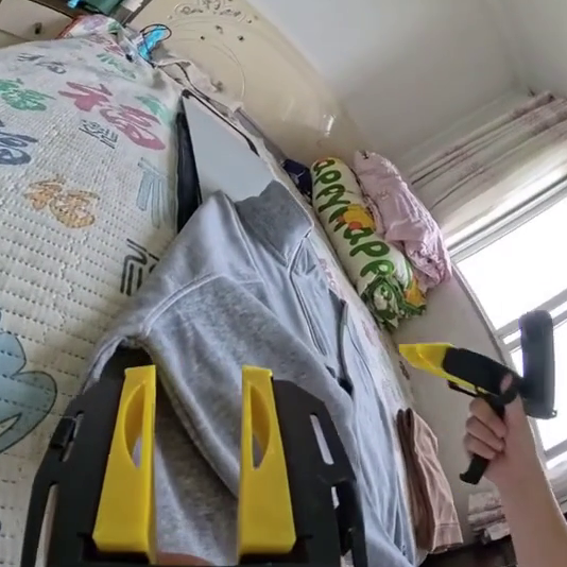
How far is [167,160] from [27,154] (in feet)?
0.96

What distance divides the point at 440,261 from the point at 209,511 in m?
1.83

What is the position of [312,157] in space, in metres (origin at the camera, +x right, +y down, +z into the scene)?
(0.263, -0.986, 2.346)

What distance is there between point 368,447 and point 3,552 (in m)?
0.49

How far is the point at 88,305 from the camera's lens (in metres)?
0.20

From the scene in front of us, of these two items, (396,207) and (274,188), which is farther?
(396,207)

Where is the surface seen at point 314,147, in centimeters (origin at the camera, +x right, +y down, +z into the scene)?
(28.3, -105.8, 230.3)

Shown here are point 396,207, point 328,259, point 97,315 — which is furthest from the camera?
point 396,207

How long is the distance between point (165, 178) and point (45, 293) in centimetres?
33.0

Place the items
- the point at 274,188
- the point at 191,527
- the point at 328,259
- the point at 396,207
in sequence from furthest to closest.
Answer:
the point at 396,207, the point at 328,259, the point at 274,188, the point at 191,527

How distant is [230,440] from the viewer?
0.668ft

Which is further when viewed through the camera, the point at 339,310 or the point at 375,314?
the point at 375,314

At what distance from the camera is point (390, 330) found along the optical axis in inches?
76.82

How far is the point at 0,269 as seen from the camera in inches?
5.85

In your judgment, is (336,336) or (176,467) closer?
(176,467)

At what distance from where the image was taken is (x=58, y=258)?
19.7 centimetres

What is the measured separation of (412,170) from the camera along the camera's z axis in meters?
2.36

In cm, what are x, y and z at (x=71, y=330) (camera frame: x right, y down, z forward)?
(-14.6, 2.7, 17.2)

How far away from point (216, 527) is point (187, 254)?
0.829 feet

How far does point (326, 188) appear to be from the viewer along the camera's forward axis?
1938 mm

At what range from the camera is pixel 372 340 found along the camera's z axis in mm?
1183

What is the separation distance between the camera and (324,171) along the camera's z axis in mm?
2026

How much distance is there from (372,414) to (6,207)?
640mm
